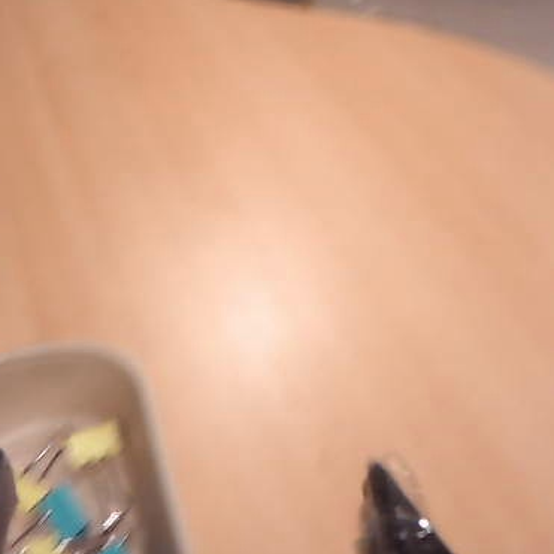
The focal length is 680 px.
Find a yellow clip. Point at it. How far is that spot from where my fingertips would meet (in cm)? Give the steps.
Where the fingertips would meet: pixel (183, 471), depth ≈ 9.6 cm
Yellow clip: pixel (94, 444), depth ≈ 36.1 cm
Ahead = object depth - fingertip depth = 36.1 - 9.6 = 26.5 cm
Right of the fingertips ≈ -7.2 cm
Down from the fingertips ≈ 8.9 cm
Straight-line distance = sqrt(ahead^2 + right^2 + down^2) = sqrt(26.5^2 + (-7.2)^2 + 8.9^2) = 28.9 cm
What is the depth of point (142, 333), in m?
0.434
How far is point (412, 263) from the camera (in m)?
0.494
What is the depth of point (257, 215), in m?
0.520
